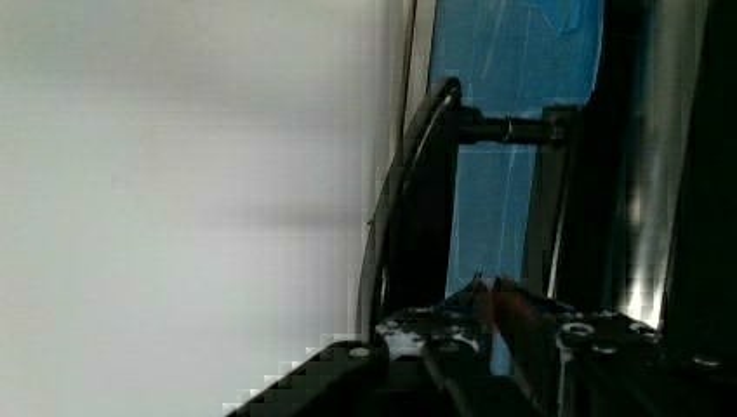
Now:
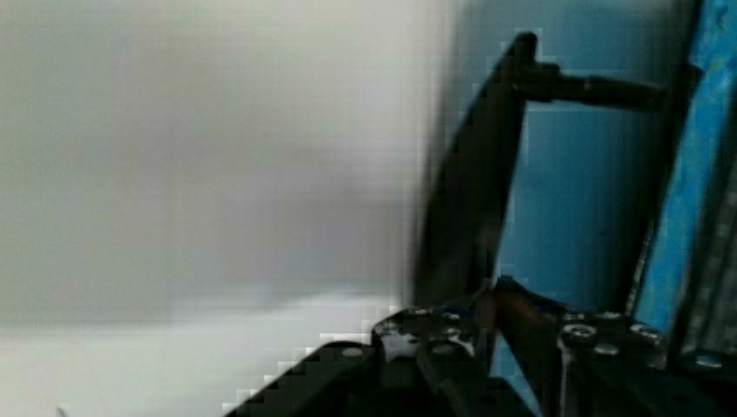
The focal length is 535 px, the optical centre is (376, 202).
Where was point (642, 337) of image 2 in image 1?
on the gripper
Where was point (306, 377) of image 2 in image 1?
on the gripper
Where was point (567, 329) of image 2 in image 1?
on the gripper
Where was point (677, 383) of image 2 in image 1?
on the gripper
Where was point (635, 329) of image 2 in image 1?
on the gripper
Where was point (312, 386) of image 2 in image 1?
on the gripper
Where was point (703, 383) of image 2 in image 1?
on the gripper
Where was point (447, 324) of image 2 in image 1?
on the gripper
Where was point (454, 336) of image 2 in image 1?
on the gripper
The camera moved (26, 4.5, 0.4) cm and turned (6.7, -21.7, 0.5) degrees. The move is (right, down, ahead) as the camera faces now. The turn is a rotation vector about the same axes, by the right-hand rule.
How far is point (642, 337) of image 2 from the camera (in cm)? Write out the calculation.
Same point in image 1: it moves with the camera, so can't triangulate
Estimated depth ≈ 11.6 cm
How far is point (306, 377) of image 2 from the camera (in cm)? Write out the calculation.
Same point in image 1: it moves with the camera, so can't triangulate
Estimated depth ≈ 9.9 cm
